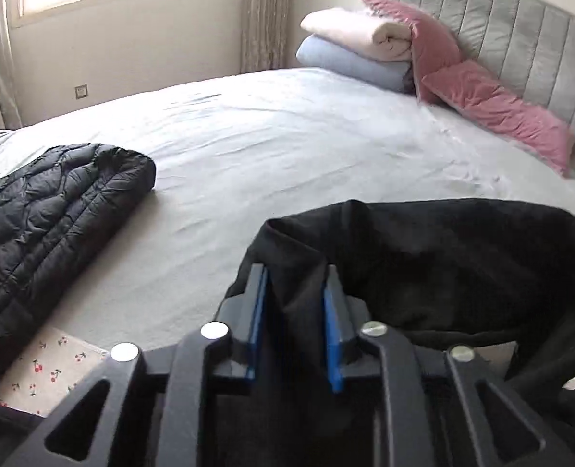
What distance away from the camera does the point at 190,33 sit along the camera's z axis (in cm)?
163.8

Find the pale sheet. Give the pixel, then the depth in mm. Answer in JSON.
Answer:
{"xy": [304, 138], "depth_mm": 639}

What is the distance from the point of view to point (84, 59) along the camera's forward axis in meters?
1.296

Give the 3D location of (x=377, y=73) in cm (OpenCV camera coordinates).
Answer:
(37.9, -66.6, 107.2)

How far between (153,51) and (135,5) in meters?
0.371

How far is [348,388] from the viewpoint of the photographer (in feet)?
0.229

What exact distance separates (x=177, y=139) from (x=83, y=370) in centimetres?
50.8

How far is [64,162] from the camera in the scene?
0.358m

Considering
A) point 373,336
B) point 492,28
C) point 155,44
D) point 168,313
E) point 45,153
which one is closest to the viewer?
point 373,336

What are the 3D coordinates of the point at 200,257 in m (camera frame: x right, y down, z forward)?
(-0.106, 0.030, 0.352)

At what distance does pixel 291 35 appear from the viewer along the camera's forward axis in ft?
6.453

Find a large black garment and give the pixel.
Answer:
(448, 263)

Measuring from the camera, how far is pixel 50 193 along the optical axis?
313 mm

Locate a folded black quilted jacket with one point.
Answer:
(26, 225)

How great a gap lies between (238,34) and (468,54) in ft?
5.369

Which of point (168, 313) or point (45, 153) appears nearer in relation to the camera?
point (168, 313)

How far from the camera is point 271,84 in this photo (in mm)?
989

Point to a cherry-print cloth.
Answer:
(49, 359)

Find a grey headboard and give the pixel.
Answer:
(544,42)

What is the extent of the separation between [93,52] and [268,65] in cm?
131.8

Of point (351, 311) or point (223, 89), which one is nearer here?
point (351, 311)

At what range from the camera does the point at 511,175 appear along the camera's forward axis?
2.056 feet
